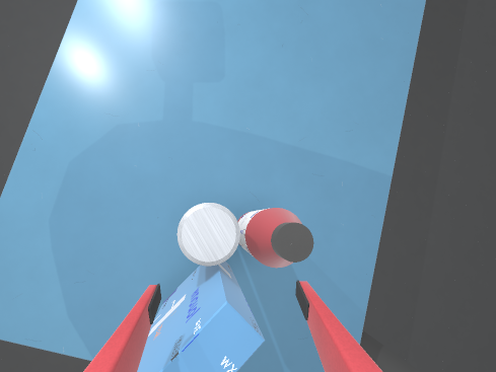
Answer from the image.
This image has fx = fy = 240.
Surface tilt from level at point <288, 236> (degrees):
0
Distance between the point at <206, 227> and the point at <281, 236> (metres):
0.061
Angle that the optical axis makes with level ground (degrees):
78
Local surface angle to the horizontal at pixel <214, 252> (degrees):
0
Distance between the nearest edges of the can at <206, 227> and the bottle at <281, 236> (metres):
0.010
